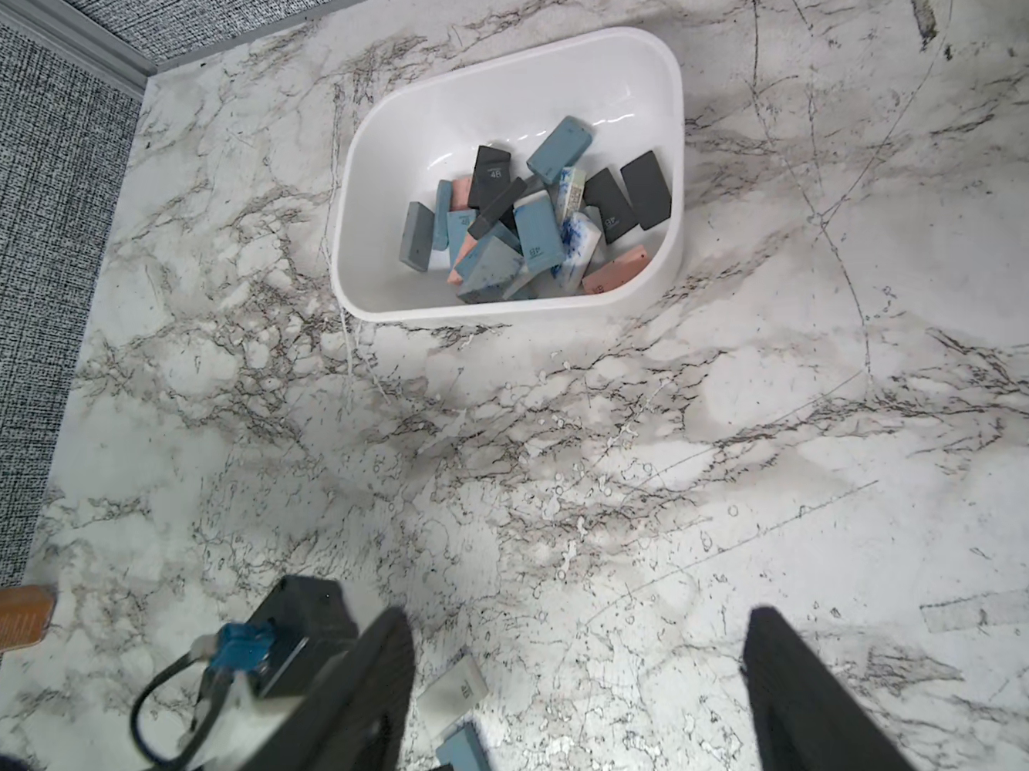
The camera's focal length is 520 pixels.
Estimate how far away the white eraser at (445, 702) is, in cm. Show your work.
Physical size ≈ 5.0 cm
Opposite edges: (423, 724), (479, 671)
Size in pixels = √((479 - 423)² + (724 - 671)²) = 77 px
Depth = focal length · physical size / size in pixels = 520 · 5.0 / 77 = 33.8 cm
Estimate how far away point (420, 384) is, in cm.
39.8
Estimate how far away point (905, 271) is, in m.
0.29
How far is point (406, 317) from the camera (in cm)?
32.8
